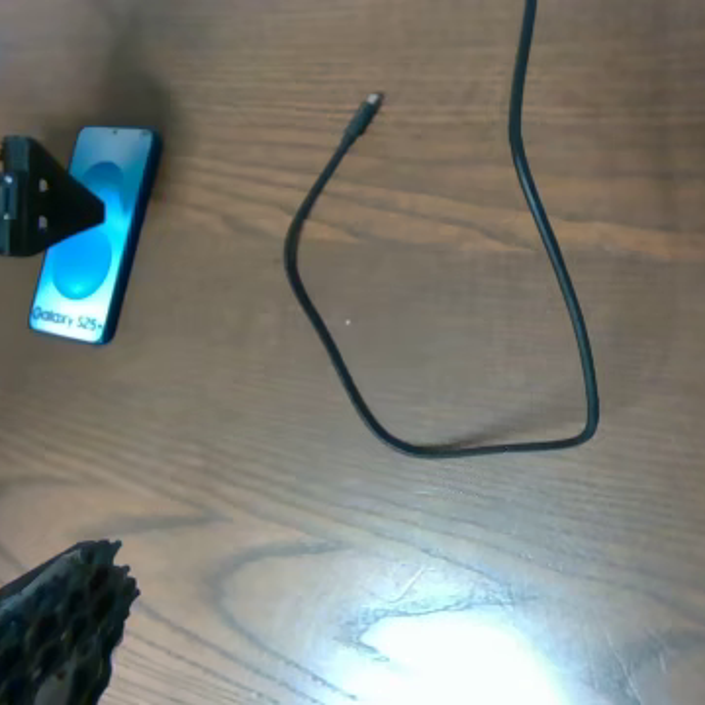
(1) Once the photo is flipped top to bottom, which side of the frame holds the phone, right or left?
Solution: left
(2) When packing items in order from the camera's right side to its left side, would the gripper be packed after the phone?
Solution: no
